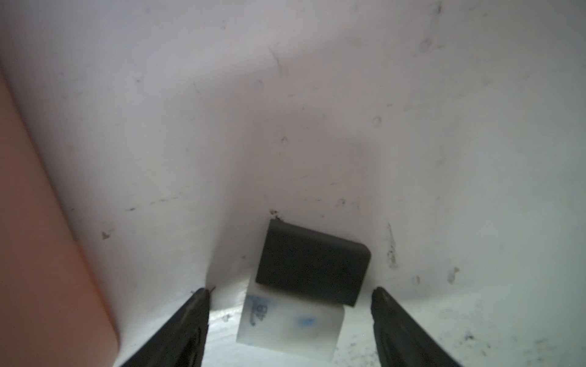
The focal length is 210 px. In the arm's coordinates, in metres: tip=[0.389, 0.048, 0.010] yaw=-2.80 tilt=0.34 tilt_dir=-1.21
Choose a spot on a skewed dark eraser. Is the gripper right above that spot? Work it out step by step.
Skewed dark eraser: pixel (314, 264)
Spot straight below the gripper: (292, 299)
Gap right in the picture ≈ 0.010 m
Gap up in the picture ≈ 0.018 m
Picture right, in the arm's axes = (cos(yaw), sin(yaw)) = (cos(-2.80), sin(-2.80)) = (-0.942, -0.335)
Picture up, in the arm's axes = (-sin(yaw), cos(yaw)) = (0.335, -0.942)
Move = gap right * picture right + gap up * picture up = 0.010 * (-0.942, -0.335) + 0.018 * (0.335, -0.942) = (-0.003, -0.020) m
Target = tip + move = (0.389, 0.048) + (-0.003, -0.020) = (0.386, 0.028) m
Distance to move = sqrt((-0.003)^2 + (-0.020)^2) = 0.02022 m
Lined up (within 0.02 m)? 0.02022 >= 0.02, so no
